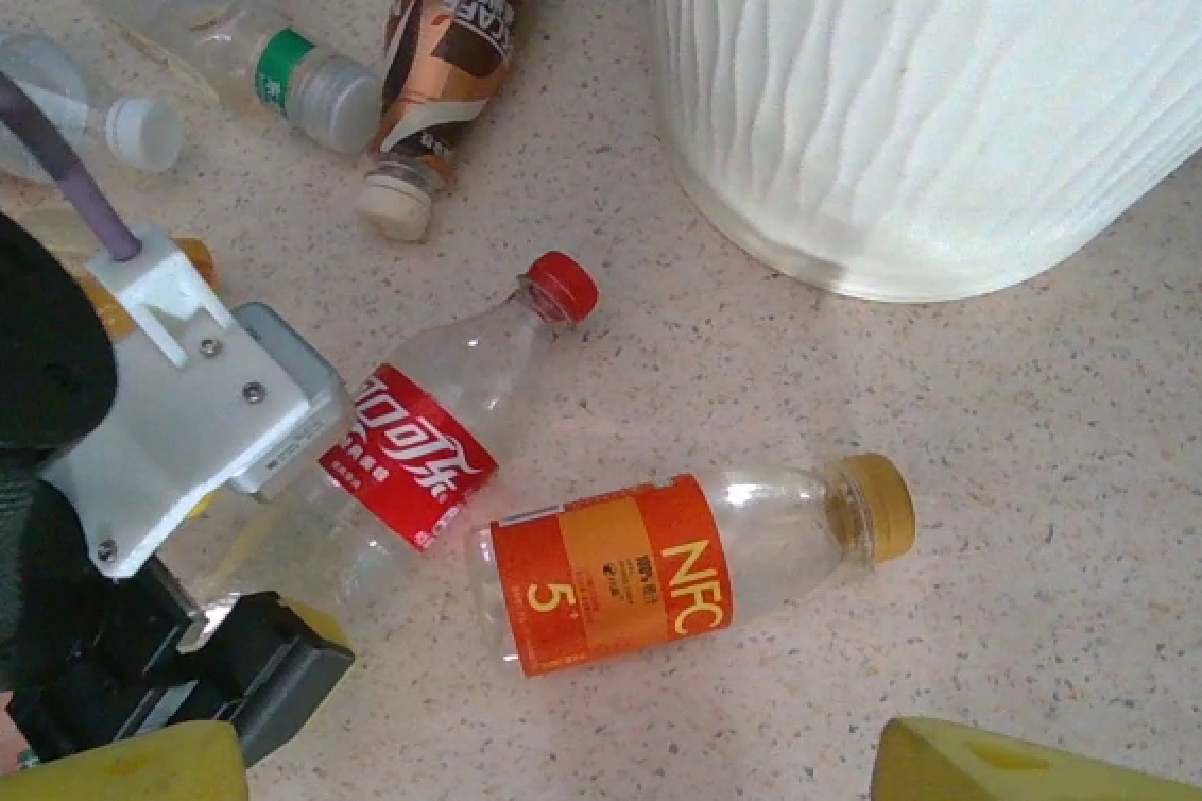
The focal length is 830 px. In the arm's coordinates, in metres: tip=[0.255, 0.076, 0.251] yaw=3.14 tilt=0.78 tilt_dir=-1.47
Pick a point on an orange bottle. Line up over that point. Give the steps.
Orange bottle: at (648, 574)
Going straight down, the gripper lands at: (624, 736)
Offset right in the picture ≈ 0.012 m
Offset up in the picture ≈ 0.052 m
Picture right, in the arm's axes = (cos(yaw), sin(yaw)) = (cos(3.14), sin(3.14)) = (-1.000, 0.002)
Picture up, in the arm's axes = (-sin(yaw), cos(yaw)) = (-0.002, -1.000)
Move = offset right × picture right + offset up × picture up = 0.012 × (-1.000, 0.002) + 0.052 × (-0.002, -1.000) = (-0.012, -0.052) m
New position = tip + move = (0.255, 0.076) + (-0.012, -0.052) = (0.243, 0.024) m
Length of the move = √((-0.012)² + (-0.052)²) = 0.053 m
Already lined up (within 0.02 m)? 0.053 ≥ 0.02, so no
